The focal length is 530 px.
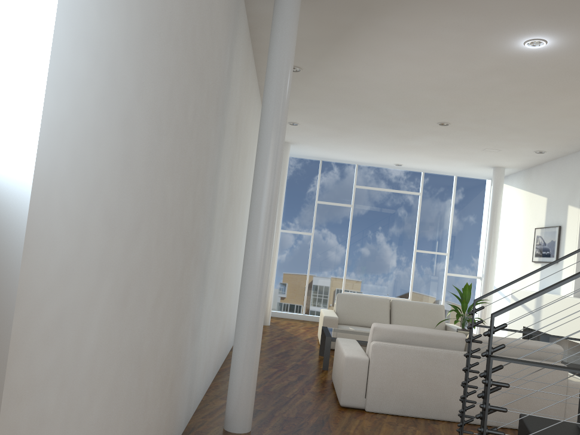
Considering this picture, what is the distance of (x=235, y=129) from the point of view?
3.40 m

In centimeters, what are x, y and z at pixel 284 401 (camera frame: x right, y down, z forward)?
(-4, 119, 341)

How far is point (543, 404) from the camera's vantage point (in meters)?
3.38

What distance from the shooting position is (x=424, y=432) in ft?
10.2

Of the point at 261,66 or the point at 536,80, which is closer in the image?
the point at 536,80

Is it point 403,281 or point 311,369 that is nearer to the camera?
point 311,369

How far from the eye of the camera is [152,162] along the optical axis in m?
1.54

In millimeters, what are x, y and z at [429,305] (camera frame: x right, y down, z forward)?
(1631, 1023, 6172)

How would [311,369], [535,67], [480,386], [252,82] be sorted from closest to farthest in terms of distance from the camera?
1. [480,386]
2. [535,67]
3. [252,82]
4. [311,369]

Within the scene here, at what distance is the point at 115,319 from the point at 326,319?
14.3ft

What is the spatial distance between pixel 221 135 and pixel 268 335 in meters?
3.66

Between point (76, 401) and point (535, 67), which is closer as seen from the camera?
point (76, 401)

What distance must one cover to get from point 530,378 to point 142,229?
9.54ft

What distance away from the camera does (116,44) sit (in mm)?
1155

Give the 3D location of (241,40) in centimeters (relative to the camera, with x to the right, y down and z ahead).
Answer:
(-29, -106, 321)

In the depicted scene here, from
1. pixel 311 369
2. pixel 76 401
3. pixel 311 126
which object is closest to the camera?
pixel 76 401

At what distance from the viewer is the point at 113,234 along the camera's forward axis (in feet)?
4.16

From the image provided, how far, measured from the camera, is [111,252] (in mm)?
1268

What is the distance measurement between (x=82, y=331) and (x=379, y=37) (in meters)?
2.88

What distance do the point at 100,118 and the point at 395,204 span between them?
23.5ft

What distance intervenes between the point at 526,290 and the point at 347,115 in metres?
3.25

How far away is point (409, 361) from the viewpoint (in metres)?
3.40

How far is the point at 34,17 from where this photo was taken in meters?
0.87
